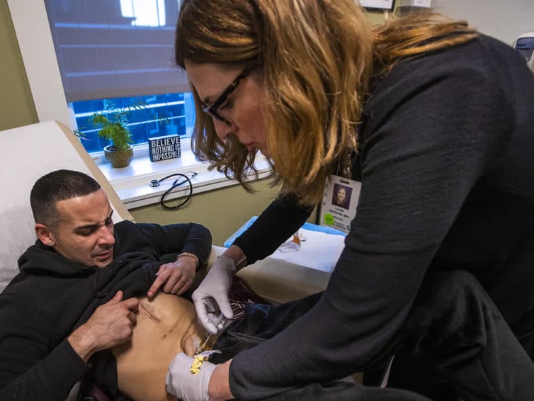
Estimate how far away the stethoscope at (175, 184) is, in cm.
186.6
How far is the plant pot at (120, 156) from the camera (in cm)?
191.4
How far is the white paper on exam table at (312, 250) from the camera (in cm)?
169.9
